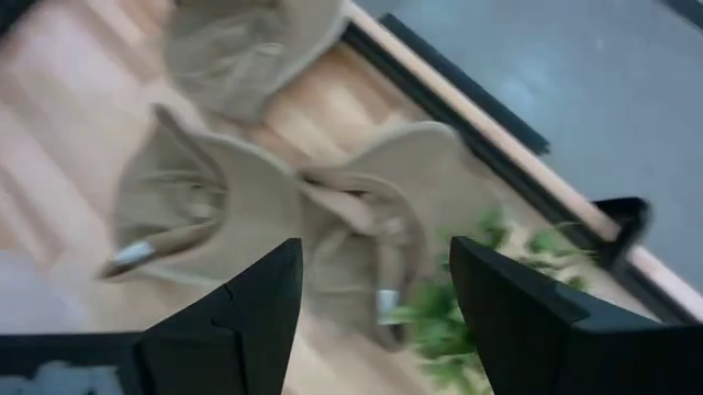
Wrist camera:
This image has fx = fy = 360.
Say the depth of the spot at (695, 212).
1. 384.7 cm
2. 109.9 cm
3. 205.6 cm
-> 2
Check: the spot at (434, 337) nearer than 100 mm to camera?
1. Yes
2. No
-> 2
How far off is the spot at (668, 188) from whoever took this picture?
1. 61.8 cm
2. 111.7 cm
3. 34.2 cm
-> 2
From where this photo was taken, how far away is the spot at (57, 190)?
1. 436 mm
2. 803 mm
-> 1
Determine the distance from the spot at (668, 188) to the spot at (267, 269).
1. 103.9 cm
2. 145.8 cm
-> 2
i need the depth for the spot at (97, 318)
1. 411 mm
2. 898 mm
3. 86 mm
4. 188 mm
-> 1
